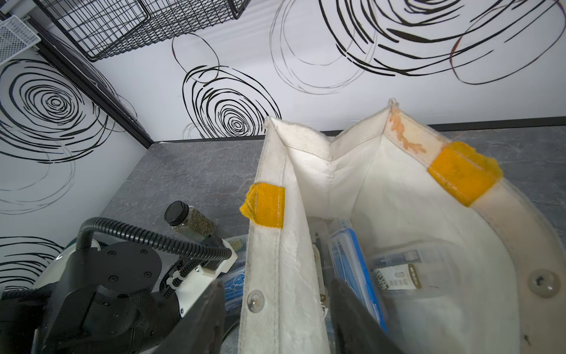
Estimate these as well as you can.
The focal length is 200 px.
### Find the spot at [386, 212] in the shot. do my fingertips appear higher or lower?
lower

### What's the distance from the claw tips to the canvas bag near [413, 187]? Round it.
18 centimeters

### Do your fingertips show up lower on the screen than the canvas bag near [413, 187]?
yes

